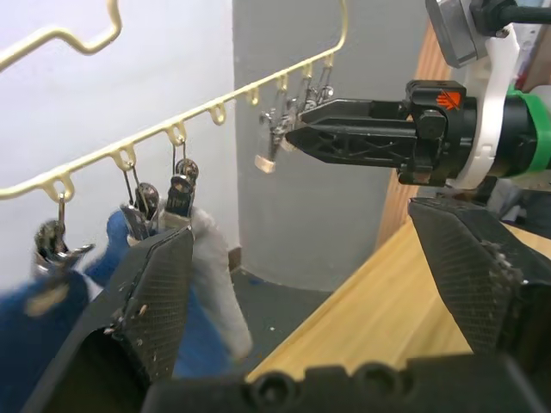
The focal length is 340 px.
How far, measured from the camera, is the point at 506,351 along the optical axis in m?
0.07

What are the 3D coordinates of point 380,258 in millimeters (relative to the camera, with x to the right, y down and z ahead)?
(146, 73, 479)

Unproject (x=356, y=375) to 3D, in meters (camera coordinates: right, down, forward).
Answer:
(0.013, 0.028, 0.056)

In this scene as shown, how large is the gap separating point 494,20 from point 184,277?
0.575 feet

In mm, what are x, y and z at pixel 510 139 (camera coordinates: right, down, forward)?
(128, -37, 184)

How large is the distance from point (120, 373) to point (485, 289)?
0.07 m

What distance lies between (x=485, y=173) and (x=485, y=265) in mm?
151

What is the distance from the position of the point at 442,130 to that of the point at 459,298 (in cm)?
13.0

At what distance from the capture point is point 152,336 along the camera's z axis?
0.07 m

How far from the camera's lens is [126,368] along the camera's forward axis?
0.07 meters

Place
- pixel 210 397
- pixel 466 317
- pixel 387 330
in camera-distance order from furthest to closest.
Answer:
pixel 387 330, pixel 466 317, pixel 210 397

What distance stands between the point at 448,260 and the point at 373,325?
325 mm

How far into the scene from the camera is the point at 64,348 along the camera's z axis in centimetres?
6.0

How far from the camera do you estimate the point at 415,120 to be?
0.19 metres

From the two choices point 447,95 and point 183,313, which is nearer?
point 183,313

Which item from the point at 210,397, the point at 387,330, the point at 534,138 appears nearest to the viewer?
the point at 210,397

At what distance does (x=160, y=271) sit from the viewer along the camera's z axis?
0.08m

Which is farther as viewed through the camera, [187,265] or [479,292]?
[187,265]

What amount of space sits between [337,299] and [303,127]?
0.895 ft

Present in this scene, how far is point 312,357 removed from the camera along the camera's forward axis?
13.35 inches

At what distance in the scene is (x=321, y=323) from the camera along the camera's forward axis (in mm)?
376

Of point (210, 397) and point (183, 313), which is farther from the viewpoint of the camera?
point (183, 313)

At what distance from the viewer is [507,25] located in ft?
0.52
